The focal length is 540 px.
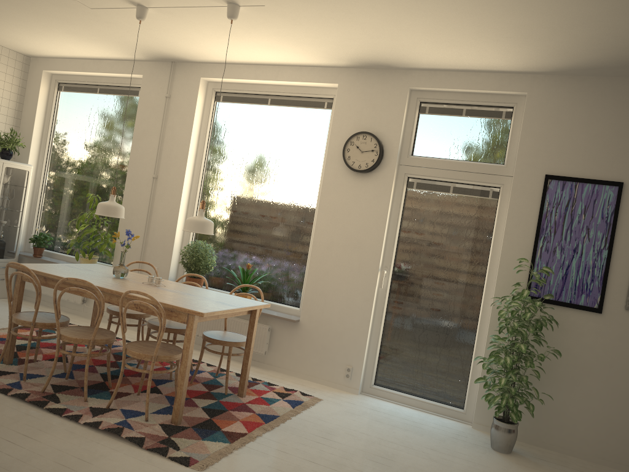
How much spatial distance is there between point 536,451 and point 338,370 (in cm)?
171

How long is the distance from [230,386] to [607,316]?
297cm

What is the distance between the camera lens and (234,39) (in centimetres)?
474

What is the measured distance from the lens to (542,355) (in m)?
3.89

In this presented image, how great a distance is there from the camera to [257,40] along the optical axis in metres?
4.67

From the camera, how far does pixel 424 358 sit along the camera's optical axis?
472 cm

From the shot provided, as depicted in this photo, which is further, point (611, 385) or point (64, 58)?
point (64, 58)

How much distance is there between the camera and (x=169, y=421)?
350cm

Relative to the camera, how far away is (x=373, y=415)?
4.33 m

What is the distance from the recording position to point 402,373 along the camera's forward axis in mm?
4789

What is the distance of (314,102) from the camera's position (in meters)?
5.34

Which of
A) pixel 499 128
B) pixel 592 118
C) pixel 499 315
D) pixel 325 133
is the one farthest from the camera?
pixel 325 133

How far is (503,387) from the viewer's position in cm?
398

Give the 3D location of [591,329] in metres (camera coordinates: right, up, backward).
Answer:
(2.10, -0.73, -4.12)

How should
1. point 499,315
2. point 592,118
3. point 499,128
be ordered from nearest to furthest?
point 499,315, point 592,118, point 499,128

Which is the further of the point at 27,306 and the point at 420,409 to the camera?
the point at 27,306

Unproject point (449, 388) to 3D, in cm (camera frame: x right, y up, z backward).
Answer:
(114, -132, -462)

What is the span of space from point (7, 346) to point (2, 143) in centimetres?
309

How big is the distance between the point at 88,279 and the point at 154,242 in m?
1.82

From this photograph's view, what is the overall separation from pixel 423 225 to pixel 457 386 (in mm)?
1396

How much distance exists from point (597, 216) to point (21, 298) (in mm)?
4405

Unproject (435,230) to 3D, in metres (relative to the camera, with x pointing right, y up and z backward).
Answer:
(1.06, 0.02, -4.74)
